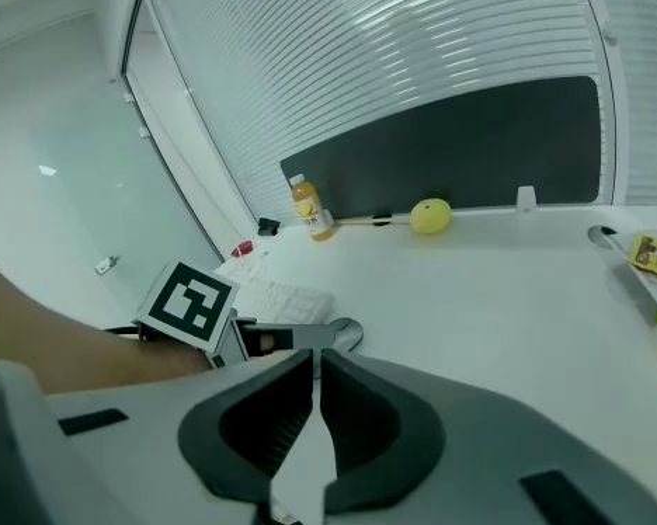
3D distance between the point at <212, 270> and the point at <222, 298> = 1.66 m.
farther target (the point at <222, 298>, the point at <216, 253>) = The point at <216, 253>.
straight-line distance the point at <216, 253> to the point at <162, 230> = 0.46 m.
distance from the point at <183, 164> to the point at <403, 80> = 1.77 m.
range delta the point at <162, 230> minus the point at <159, 367> = 1.16 m.
camera range to the point at <183, 164> = 1.40 m.
further back: the point at <212, 270> or the point at <403, 80> = The point at <212, 270>.
